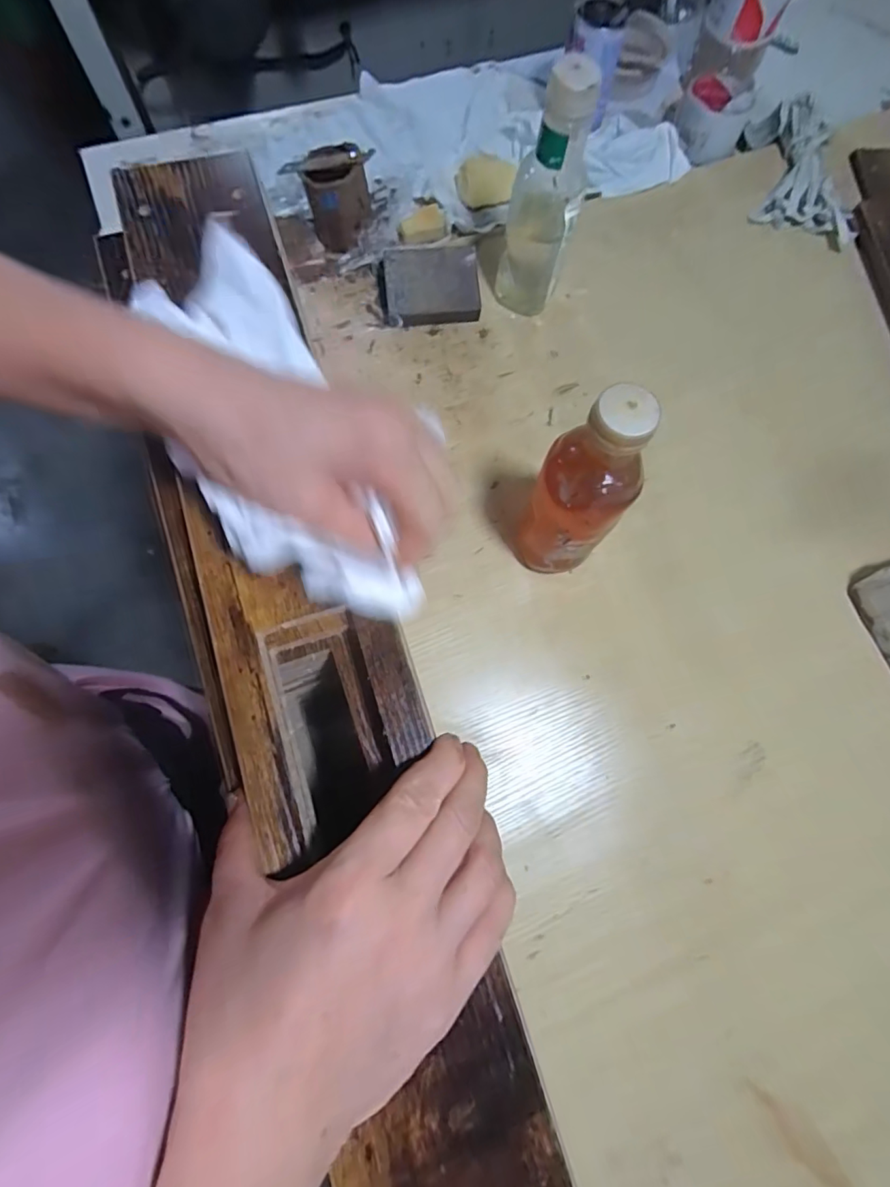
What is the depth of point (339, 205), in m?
0.53
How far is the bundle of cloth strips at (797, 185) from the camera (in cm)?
62.9
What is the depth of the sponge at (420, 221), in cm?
58.7
